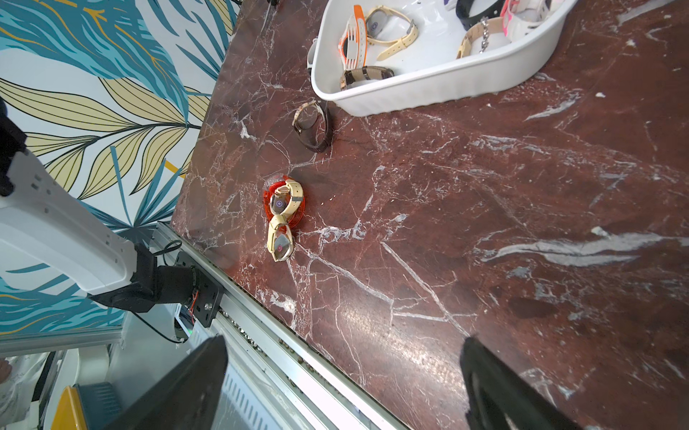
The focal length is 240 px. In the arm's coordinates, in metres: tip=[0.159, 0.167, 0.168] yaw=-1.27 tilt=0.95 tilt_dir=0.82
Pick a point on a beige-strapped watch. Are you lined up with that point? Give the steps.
Beige-strapped watch: at (376, 18)
Spot straight below the gripper: (439, 320)
Error right in the image ≈ -0.031 m
Error up in the image ≈ 0.342 m
Image right, in the arm's axes = (cos(yaw), sin(yaw)) = (cos(-1.27), sin(-1.27)) = (0.296, -0.955)
Image up, in the arm's axes = (-sin(yaw), cos(yaw)) = (0.955, 0.296)
Move = error right * image right + error up * image up = -0.031 * (0.296, -0.955) + 0.342 * (0.955, 0.296) = (0.317, 0.131) m
Target = tip + move = (0.159, 0.167) + (0.317, 0.131) = (0.476, 0.298) m
Distance to move = sqrt(0.317^2 + 0.131^2) = 0.343 m
Lined up (within 0.02 m)? 0.343 >= 0.02, so no
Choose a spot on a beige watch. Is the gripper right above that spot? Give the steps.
Beige watch: at (486, 27)
Spot straight below the gripper: (439, 320)
Error right in the image ≈ 0.079 m
Error up in the image ≈ 0.245 m
Image right, in the arm's axes = (cos(yaw), sin(yaw)) = (cos(-1.27), sin(-1.27)) = (0.296, -0.955)
Image up, in the arm's axes = (-sin(yaw), cos(yaw)) = (0.955, 0.296)
Move = error right * image right + error up * image up = 0.079 * (0.296, -0.955) + 0.245 * (0.955, 0.296) = (0.257, -0.003) m
Target = tip + move = (0.159, 0.167) + (0.257, -0.003) = (0.416, 0.164) m
Distance to move = sqrt(0.257^2 + (-0.003)^2) = 0.257 m
Lined up (within 0.02 m)? 0.257 >= 0.02, so no
